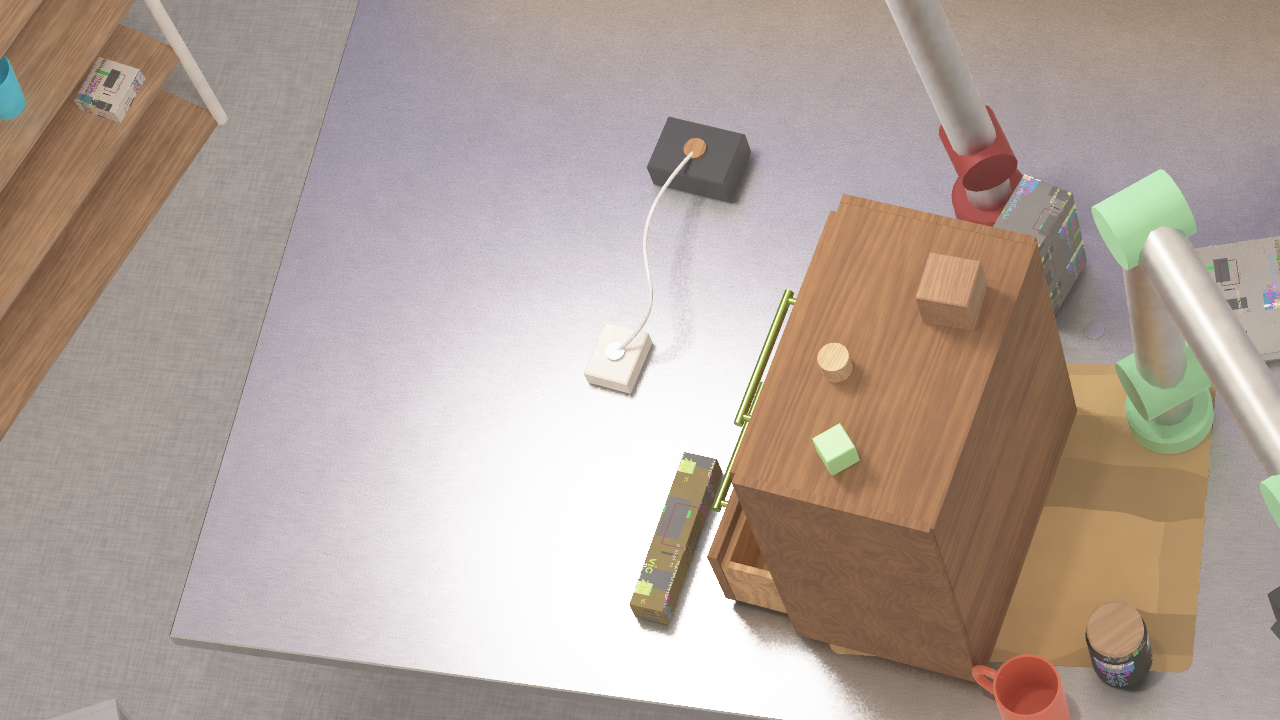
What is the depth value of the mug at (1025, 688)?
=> 13.9 ft
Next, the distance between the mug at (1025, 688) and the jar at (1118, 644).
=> 0.5 ft
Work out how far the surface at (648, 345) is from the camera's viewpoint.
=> 14.9 ft
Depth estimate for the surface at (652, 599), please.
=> 14.3 ft
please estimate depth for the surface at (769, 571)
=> 13.7 ft
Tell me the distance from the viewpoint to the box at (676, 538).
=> 14.4 ft
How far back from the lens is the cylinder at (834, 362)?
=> 13.1 ft
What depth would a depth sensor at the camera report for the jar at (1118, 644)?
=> 13.6 ft
